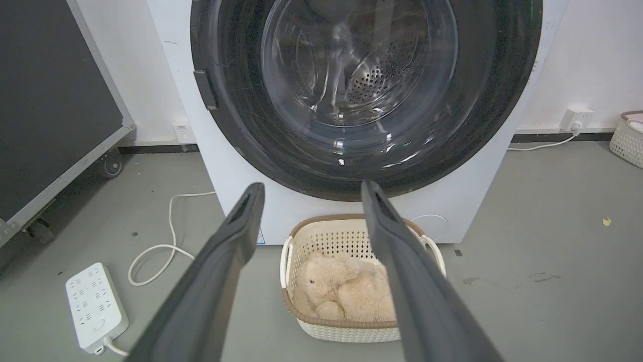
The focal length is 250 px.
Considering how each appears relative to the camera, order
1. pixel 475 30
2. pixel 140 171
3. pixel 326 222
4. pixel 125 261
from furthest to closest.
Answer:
pixel 140 171, pixel 125 261, pixel 326 222, pixel 475 30

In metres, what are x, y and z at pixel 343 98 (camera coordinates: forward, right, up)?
(0.462, 0.047, 0.145)

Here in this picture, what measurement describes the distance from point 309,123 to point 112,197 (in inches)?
36.63

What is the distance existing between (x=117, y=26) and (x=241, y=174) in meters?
0.825

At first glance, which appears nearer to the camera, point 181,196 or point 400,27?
point 400,27

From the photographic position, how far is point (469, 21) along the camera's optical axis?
1.033 ft

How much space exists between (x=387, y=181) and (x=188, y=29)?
405mm

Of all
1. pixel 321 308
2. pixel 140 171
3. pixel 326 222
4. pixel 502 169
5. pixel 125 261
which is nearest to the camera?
pixel 321 308

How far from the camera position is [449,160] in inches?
16.65

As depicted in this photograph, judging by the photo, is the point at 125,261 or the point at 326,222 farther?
the point at 125,261

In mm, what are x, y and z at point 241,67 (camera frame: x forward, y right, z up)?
(382, -120, 169)

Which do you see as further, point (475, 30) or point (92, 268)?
point (92, 268)

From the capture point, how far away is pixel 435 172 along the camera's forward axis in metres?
0.439

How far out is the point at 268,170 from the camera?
1.523 ft

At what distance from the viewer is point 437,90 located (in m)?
0.412

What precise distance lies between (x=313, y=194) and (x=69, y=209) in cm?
103.2

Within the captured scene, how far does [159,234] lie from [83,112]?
21.45 inches

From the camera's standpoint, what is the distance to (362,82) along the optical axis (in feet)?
1.450

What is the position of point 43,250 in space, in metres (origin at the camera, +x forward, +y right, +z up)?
(0.751, -0.894, -0.244)

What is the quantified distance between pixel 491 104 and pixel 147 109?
121.5cm

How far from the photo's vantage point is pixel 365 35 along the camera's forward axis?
1.287 ft

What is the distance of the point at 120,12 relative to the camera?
0.806m

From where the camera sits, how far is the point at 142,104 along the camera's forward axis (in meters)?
1.022
